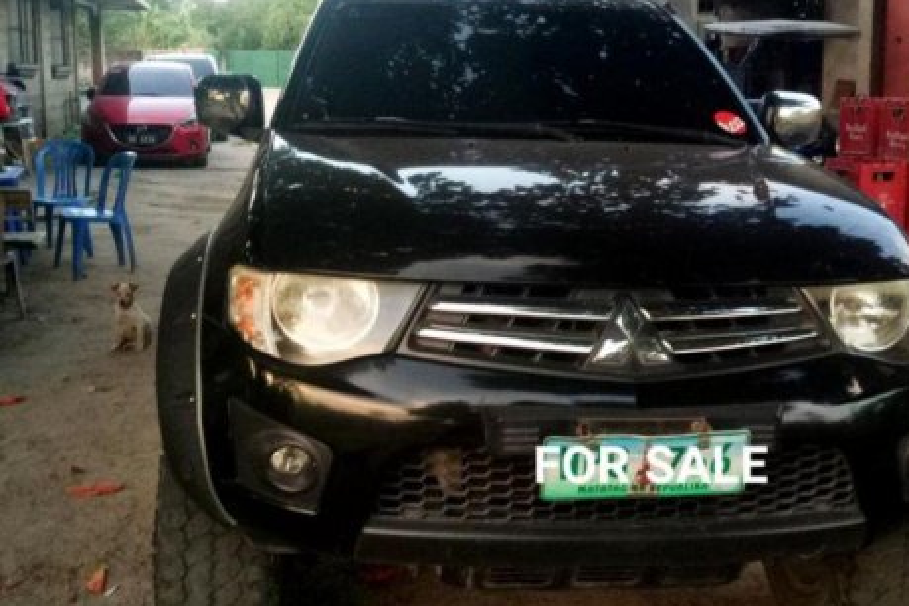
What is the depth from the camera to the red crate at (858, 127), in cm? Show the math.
Edge pixels: (859, 97), (857, 158)
Physical size parallel to the image plane ≈ 29.4 cm
Apparent size = √((859 − 857)² + (158 − 97)²) = 61 px
Focal length ≈ 1250 px
Depth = focal length × physical size / apparent size = 1250 × 29.4 / 61 = 602.5 cm
